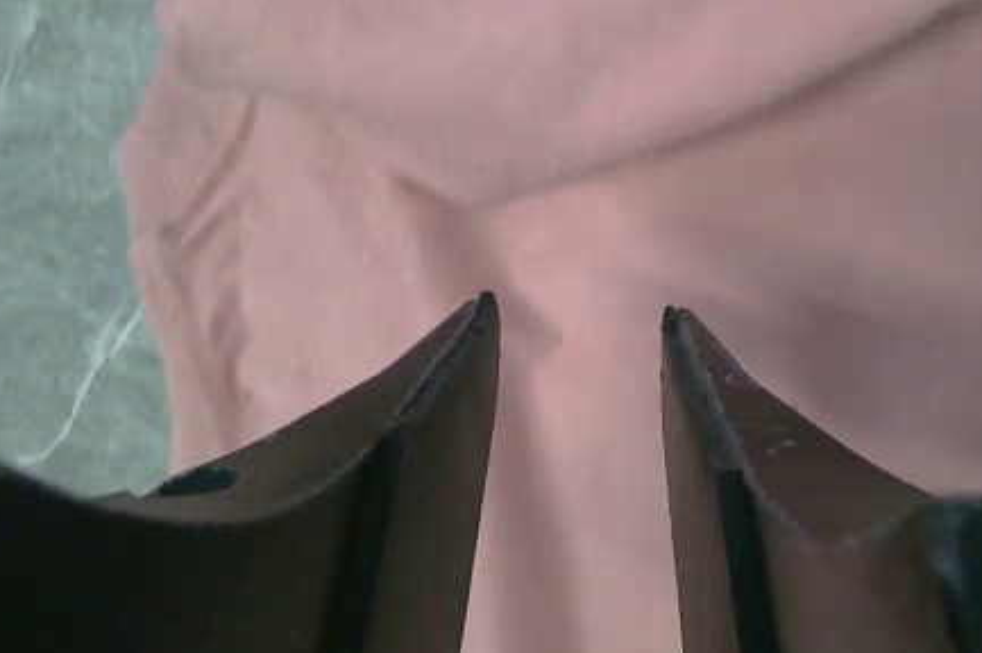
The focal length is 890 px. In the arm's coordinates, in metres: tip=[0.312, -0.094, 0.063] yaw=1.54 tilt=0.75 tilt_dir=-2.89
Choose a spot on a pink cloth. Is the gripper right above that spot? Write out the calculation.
Pink cloth: at (876, 19)
Going straight down, the gripper lands at: (646, 263)
Error right in the picture ≈ 0.046 m
Error up in the picture ≈ 0.051 m
Picture right, in the arm's axes = (cos(yaw), sin(yaw)) = (cos(1.54), sin(1.54)) = (0.031, 1.000)
Picture up, in the arm's axes = (-sin(yaw), cos(yaw)) = (-1.000, 0.031)
Move = error right × picture right + error up × picture up = 0.046 × (0.031, 1.000) + 0.051 × (-1.000, 0.031) = (-0.050, 0.048) m
Goal = tip + move = (0.312, -0.094) + (-0.050, 0.048) = (0.262, -0.046) m
Length of the move = √((-0.050)² + 0.048²) = 0.069 m
Lined up (within 0.02 m)? 0.069 ≥ 0.02, so no
